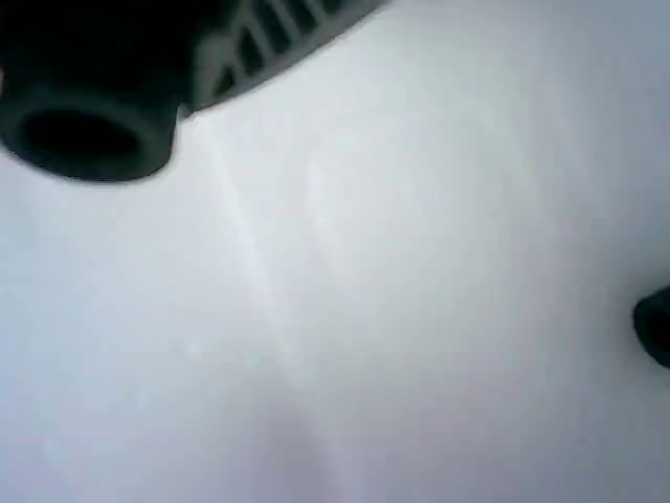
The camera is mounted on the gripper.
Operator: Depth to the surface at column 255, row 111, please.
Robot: 22.0 cm.
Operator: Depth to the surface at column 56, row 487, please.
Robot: 26.6 cm.
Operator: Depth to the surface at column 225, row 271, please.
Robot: 23.8 cm.
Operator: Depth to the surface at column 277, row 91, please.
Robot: 21.7 cm.
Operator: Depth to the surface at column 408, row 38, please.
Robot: 20.6 cm.
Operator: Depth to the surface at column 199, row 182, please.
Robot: 22.8 cm.
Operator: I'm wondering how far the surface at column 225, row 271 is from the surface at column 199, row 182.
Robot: 4.6 cm.
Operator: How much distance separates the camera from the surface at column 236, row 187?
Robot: 22.8 cm.
